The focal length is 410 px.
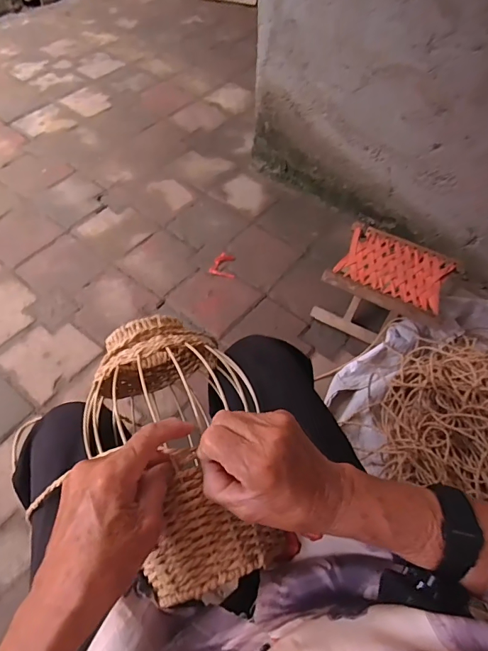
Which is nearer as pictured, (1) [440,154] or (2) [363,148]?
(1) [440,154]

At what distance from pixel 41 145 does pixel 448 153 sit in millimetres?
1373

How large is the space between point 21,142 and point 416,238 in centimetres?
144.7

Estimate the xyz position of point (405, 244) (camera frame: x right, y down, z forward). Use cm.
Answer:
(42.0, -21.1, 107.8)

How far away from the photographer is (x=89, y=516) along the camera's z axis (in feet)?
0.86

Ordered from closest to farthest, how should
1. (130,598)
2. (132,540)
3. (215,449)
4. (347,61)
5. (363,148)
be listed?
(132,540) < (215,449) < (130,598) < (347,61) < (363,148)

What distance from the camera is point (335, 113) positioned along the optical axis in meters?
1.18

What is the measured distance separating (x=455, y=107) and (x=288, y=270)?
1.871ft

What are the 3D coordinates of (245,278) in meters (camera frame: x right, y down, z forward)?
(0.005, -0.140, 1.228)

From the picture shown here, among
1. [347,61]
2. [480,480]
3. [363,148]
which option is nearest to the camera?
[480,480]

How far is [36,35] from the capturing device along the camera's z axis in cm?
198.5

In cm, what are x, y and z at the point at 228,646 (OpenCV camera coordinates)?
(-1.1, 23.7, 30.6)

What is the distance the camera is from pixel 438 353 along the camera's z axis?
1.00 m

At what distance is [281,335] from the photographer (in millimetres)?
1126

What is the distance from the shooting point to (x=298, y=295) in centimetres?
119.3

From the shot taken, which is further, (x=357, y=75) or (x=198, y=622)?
(x=357, y=75)

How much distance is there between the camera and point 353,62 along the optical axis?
3.410 ft

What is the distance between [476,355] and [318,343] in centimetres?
38.2

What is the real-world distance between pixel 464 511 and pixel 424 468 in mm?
626

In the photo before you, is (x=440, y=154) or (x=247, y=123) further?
(x=247, y=123)

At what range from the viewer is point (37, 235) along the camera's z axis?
4.161 feet

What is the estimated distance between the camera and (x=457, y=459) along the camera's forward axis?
896mm

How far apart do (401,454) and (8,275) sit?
1137 millimetres
